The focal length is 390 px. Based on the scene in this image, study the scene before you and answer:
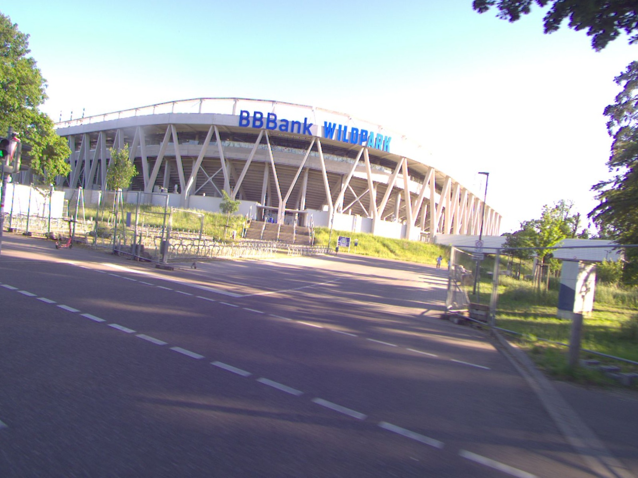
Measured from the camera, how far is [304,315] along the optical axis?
8286 mm

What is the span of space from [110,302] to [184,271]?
7893 millimetres

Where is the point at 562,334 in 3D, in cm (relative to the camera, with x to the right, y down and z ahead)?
(599, 227, 980)

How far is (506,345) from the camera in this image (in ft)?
26.5

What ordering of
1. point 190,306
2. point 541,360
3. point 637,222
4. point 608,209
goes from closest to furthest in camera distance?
point 541,360 < point 190,306 < point 608,209 < point 637,222

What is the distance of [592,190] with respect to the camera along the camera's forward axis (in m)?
21.3

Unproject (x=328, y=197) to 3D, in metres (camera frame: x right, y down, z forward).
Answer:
(1.84, -7.67, 76.66)

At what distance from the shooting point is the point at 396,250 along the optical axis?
225 feet

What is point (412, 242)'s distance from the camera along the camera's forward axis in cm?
7578

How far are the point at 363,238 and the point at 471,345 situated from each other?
63584mm

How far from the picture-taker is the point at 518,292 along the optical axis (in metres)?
19.6

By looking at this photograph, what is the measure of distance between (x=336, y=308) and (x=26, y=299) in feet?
21.5

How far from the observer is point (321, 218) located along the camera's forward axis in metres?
77.6

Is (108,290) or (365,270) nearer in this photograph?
(108,290)

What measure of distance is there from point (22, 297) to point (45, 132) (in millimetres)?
53433

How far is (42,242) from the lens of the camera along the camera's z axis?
61.7 feet

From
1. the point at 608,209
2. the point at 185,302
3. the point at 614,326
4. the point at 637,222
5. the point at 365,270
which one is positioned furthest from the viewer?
the point at 365,270

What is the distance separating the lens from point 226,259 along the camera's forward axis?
71.7 ft

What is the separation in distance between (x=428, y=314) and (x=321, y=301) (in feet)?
10.6

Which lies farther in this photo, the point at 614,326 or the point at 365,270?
the point at 365,270

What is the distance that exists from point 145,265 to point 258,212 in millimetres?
63854

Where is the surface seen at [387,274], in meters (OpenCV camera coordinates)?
(4.77, 2.42, 27.70)

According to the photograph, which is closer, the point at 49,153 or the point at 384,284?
the point at 384,284
